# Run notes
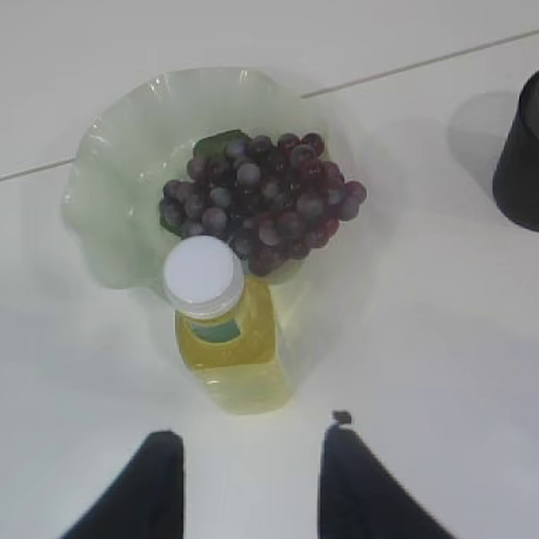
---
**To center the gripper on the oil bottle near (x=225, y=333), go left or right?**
left

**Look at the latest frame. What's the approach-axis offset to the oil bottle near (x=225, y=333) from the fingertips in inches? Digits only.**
10.1

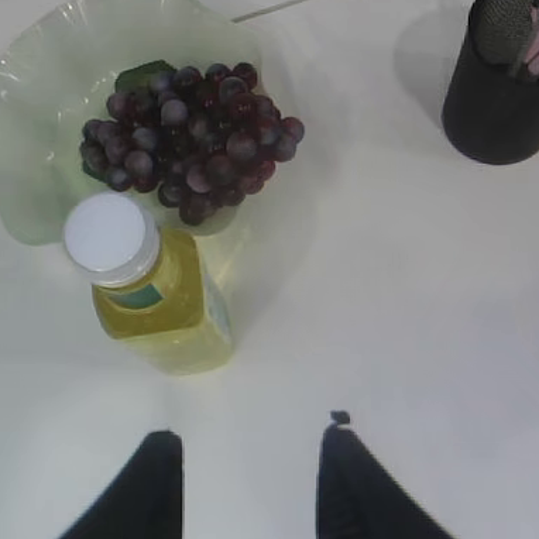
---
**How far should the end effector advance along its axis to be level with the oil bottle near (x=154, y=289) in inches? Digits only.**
8.7

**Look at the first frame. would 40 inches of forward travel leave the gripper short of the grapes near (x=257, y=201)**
no

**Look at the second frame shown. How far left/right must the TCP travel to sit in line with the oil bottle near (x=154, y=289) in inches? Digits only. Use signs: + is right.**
-1.8

